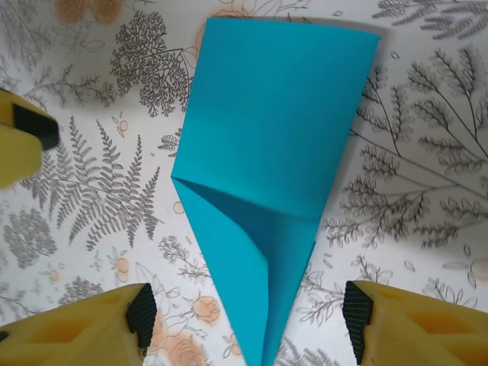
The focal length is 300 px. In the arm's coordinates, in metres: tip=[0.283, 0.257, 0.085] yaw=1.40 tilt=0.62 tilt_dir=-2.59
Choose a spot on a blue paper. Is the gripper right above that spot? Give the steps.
Blue paper: at (275, 95)
Spot straight below the gripper: (305, 251)
Error right in the picture: about -0.013 m
Error up in the picture: about 0.084 m
Picture right, in the arm's axes = (cos(yaw), sin(yaw)) = (cos(1.40), sin(1.40)) = (0.170, 0.985)
Picture up, in the arm's axes = (-sin(yaw), cos(yaw)) = (-0.985, 0.170)
Move = error right * picture right + error up * picture up = -0.013 * (0.170, 0.985) + 0.084 * (-0.985, 0.170) = (-0.085, 0.001) m
New position = tip + move = (0.283, 0.257) + (-0.085, 0.001) = (0.198, 0.258) m
Distance to move = sqrt((-0.085)^2 + 0.001^2) = 0.085 m
Lined up (within 0.02 m)? 0.085 >= 0.02, so no
